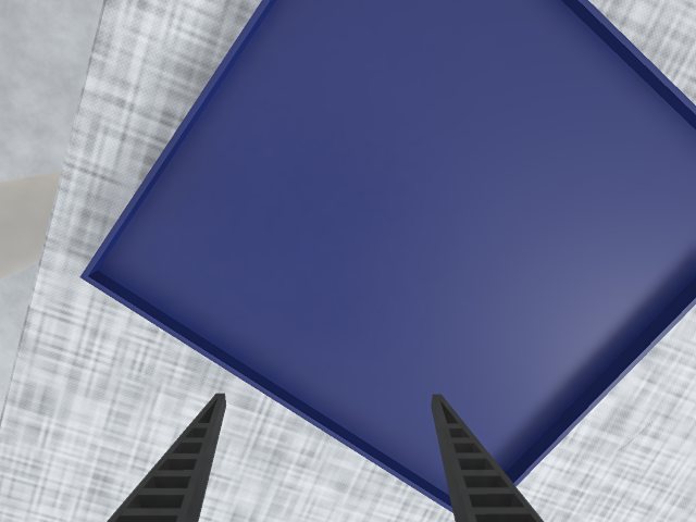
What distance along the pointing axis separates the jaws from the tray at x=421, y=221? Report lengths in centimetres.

8.4 centimetres.

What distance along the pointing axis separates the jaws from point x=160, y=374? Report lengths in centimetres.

6.8 centimetres.

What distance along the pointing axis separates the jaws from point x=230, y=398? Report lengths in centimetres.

6.6 centimetres.

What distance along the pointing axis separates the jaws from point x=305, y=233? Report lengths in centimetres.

8.2 centimetres.

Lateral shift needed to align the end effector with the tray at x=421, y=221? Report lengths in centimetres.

Right 4.2 centimetres.

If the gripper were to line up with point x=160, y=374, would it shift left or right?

Left.

